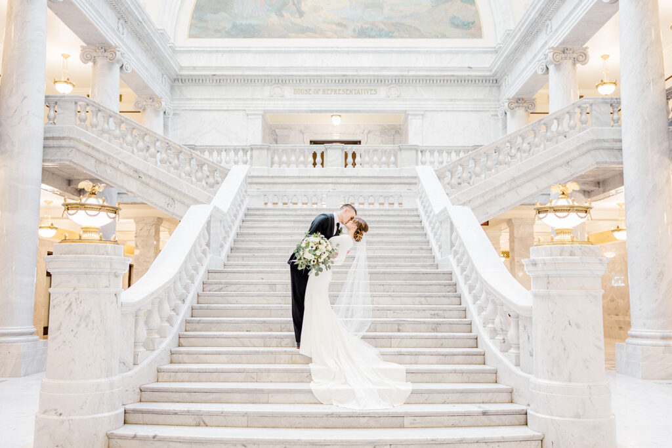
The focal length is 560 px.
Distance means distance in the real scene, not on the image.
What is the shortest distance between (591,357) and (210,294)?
16.0 feet

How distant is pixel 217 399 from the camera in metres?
5.57

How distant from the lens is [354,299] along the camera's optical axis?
6676 millimetres

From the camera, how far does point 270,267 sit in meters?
9.09

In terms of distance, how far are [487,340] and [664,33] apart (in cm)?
1256

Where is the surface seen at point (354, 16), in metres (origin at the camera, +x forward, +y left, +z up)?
(20.92, -0.67, 7.73)

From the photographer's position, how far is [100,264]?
496 cm

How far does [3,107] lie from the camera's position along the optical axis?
9.41m

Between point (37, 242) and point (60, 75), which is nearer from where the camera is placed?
point (37, 242)

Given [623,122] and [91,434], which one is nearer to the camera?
[91,434]

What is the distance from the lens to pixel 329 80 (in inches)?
802

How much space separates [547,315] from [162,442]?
3564 mm

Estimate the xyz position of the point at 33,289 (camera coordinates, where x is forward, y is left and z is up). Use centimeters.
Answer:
(933, 502, -109)

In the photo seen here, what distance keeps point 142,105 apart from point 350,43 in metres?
7.79

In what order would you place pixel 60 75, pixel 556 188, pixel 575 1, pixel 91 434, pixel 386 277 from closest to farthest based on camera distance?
pixel 91 434 → pixel 556 188 → pixel 386 277 → pixel 575 1 → pixel 60 75

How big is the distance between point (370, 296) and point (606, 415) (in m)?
3.11

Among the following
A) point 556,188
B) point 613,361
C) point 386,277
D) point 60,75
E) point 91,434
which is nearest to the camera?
point 91,434

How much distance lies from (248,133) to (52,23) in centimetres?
742

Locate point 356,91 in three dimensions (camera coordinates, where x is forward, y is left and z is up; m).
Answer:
(20.47, -0.75, 4.83)

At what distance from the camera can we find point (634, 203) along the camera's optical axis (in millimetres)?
9203

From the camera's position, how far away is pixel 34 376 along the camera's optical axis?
8500 mm

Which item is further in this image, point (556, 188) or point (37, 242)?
point (37, 242)

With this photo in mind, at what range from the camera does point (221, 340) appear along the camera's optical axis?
22.0 ft
